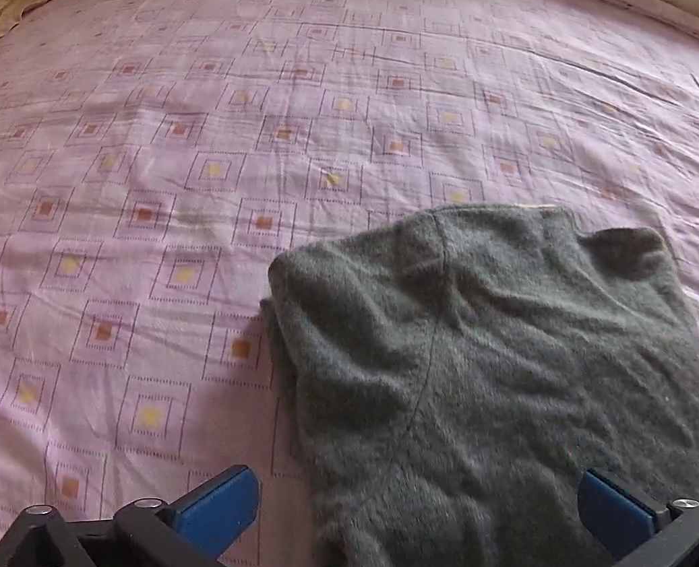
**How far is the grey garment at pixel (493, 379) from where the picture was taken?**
8.4 inches.

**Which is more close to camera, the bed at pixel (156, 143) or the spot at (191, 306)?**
I'd say the spot at (191, 306).

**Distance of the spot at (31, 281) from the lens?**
The depth is 11.1 inches.

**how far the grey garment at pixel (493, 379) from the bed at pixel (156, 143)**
Somewhere around 11.6 inches.

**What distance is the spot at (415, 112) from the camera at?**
It's 15.1 inches away.

